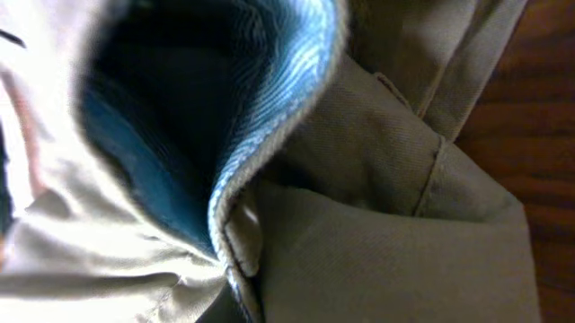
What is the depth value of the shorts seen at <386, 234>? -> 7.5 centimeters
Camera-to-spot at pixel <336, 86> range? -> 8.7 centimeters
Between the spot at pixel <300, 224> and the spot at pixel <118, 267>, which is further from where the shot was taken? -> the spot at pixel <118, 267>
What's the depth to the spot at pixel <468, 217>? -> 8.4 centimeters
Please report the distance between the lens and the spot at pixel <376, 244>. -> 7.3 centimeters
